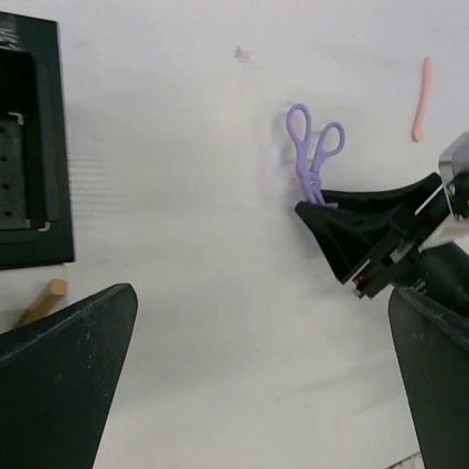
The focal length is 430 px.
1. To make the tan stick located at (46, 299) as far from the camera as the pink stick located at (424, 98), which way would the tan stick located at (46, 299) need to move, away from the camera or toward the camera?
away from the camera
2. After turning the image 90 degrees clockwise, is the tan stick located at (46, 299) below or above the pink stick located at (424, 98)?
above
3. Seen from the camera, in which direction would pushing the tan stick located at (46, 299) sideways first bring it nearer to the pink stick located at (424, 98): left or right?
right
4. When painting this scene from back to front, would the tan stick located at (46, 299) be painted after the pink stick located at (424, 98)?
yes
